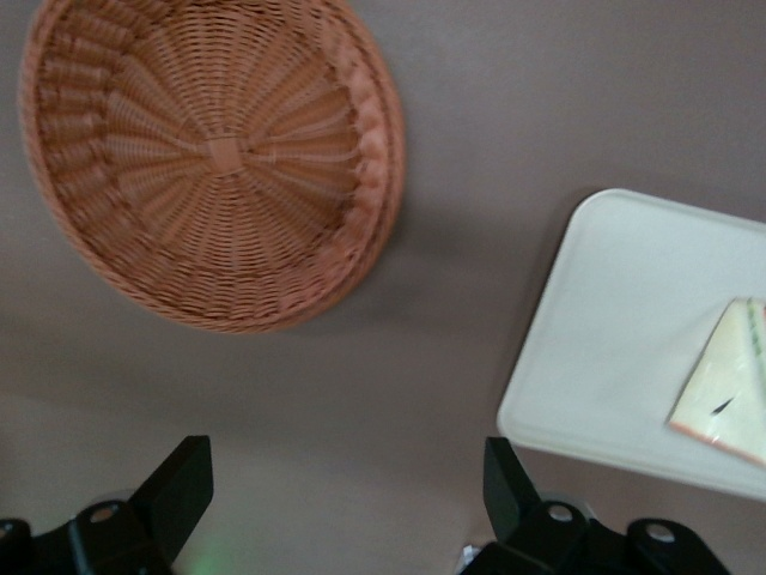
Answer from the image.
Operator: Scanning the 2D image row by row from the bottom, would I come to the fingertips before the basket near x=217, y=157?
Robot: yes
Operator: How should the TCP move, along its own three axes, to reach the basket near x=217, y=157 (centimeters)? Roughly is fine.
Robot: 13 left, then 13 up, then 25 forward
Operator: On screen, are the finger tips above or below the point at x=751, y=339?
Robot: below
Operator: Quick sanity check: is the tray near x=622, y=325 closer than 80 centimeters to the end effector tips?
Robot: yes
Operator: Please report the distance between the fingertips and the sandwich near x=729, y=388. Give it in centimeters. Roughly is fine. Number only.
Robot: 44
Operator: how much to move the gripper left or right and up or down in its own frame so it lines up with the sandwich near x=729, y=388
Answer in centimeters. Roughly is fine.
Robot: 34 right, then 8 down
